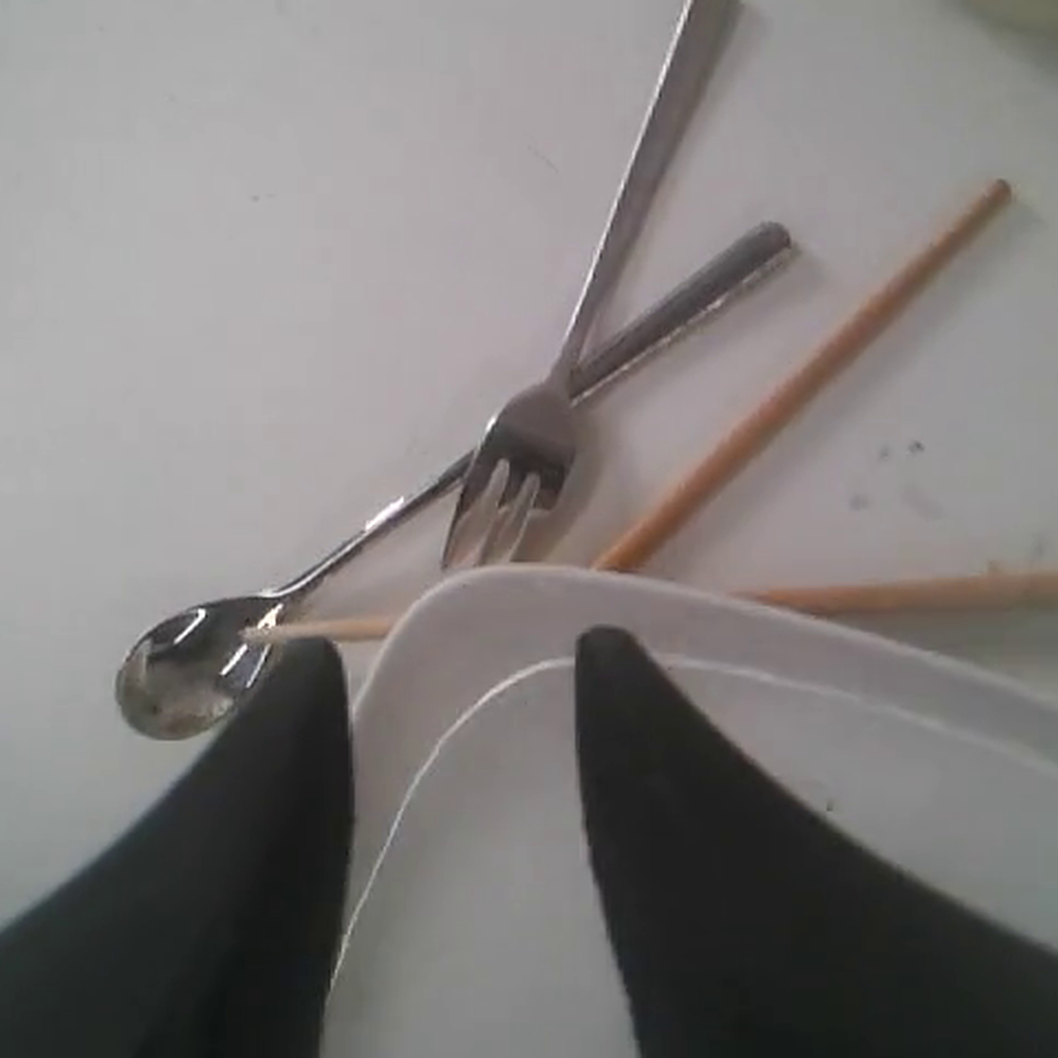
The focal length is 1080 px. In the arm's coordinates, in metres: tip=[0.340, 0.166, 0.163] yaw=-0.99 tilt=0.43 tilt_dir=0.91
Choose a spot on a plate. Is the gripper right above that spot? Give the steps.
Plate: at (880, 730)
Going straight down, the gripper lands at: (509, 640)
Offset right in the image ≈ 0.088 m
Offset up in the image ≈ -0.019 m
Image right, in the arm's axes = (cos(yaw), sin(yaw)) = (cos(-0.99), sin(-0.99)) = (0.549, -0.836)
Image up, in the arm's axes = (-sin(yaw), cos(yaw)) = (0.836, 0.549)
Move = offset right · image right + offset up · image up = 0.088 · (0.549, -0.836) + (-0.019) · (0.836, 0.549) = (0.032, -0.084) m
Target = tip + move = (0.340, 0.166) + (0.032, -0.084) = (0.372, 0.082) m
Distance to move = √(0.032² + (-0.084)²) = 0.090 m
Lined up (within 0.02 m)? 0.090 ≥ 0.02, so no
